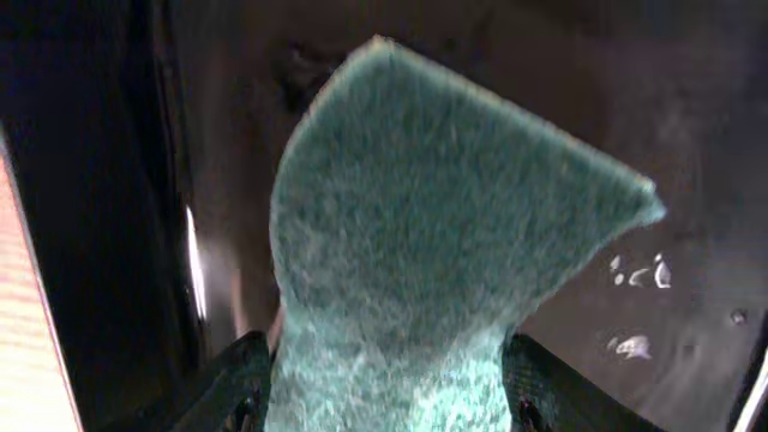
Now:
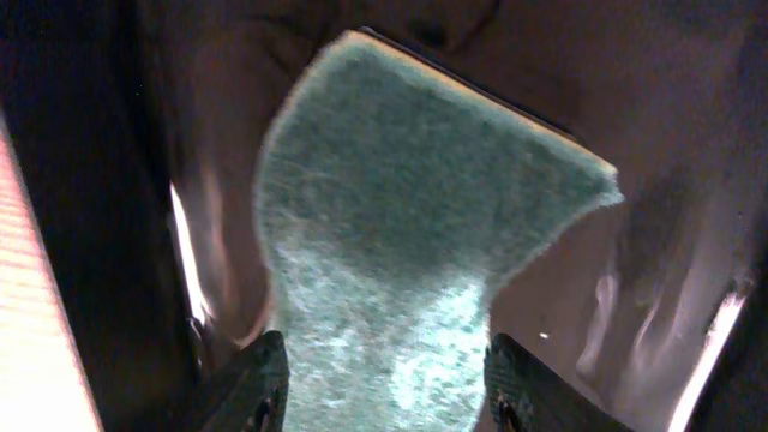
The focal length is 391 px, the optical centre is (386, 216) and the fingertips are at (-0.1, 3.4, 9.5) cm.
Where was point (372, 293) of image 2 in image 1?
[391, 316]
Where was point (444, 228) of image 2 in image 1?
[473, 245]
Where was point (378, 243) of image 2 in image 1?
[400, 261]
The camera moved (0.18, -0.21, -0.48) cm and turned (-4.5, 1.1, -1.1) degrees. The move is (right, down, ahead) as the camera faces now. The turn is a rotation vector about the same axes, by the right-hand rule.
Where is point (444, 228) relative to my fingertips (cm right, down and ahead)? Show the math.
Same point in image 1: (473, 245)
Lens distortion: small, but the parallax is too slight for a reliable depth
Depth by eye: about 11.7 cm
Right of the camera = (x - centre x) * depth / focal length = (444 - 386) * 11.7 / 391 = 1.7 cm
Down from the camera = (y - centre y) * depth / focal length = (228 - 216) * 11.7 / 391 = 0.4 cm
From the fingertips = (right, down, depth) - fingertips = (1.7, 0.4, 11.7) - (-0.1, 3.4, 9.5) = (1.8, -3.0, 2.2) cm
Between the fingers? no
